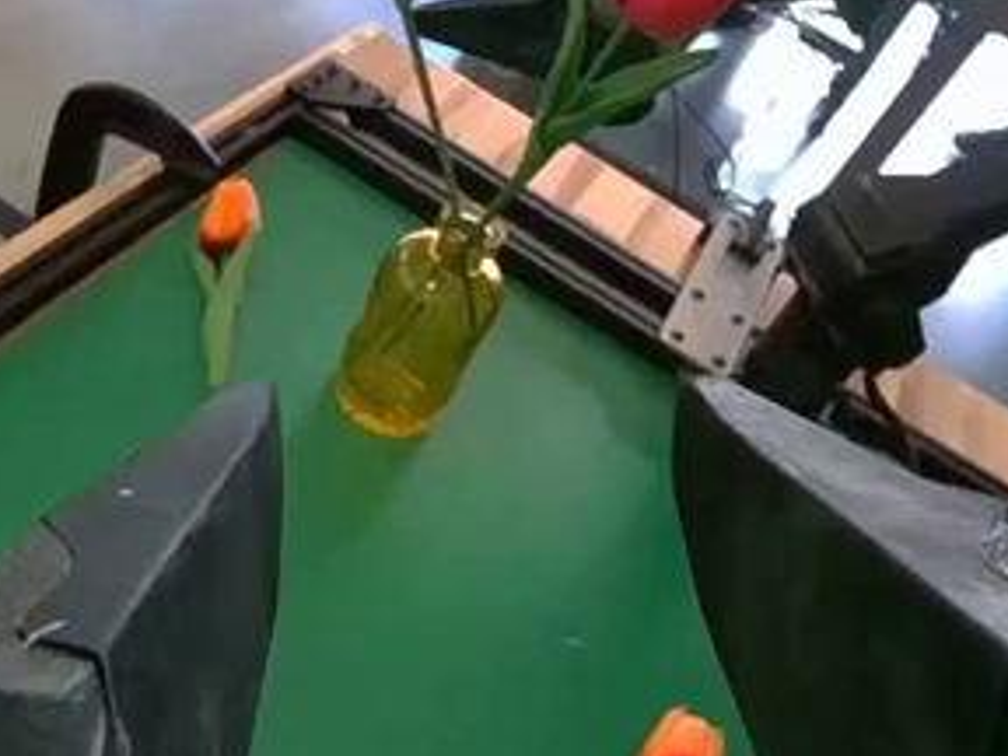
Can I get the width of the yellow vase @ (x=439, y=285)? 0.056 meters
Give me the depth of the yellow vase @ (x=439, y=285). 0.526 meters
